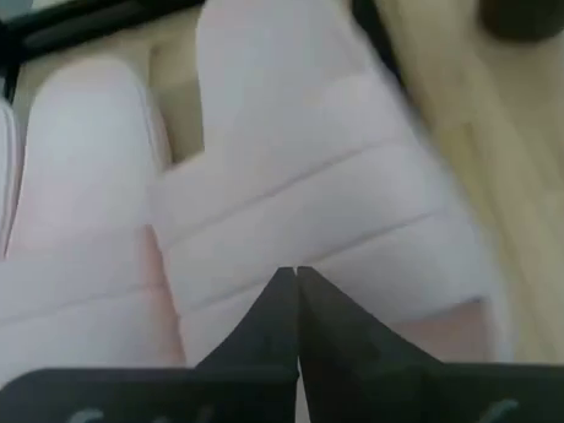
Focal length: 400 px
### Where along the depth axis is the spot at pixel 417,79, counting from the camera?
About 38.6 cm

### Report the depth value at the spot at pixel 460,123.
About 36.0 cm

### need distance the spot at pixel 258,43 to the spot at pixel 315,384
About 15.7 cm

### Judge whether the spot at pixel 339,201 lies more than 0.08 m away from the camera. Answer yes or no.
Yes

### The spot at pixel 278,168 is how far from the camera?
About 15.1 cm

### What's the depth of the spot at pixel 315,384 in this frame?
About 7.9 cm

